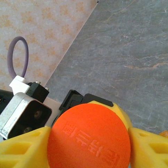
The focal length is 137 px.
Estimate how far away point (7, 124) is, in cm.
12.0
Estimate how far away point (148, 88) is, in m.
0.38
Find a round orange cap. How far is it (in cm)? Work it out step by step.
Location: (90, 137)
Edges: (49, 135), (128, 135)
Span in the image = 128 - 49 = 79 px
Real span ≈ 4.7 cm
Distance from the camera = focal length × real span / span in the image = 137 × 4.7 / 79 = 8.2 cm
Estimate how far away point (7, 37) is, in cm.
60.4
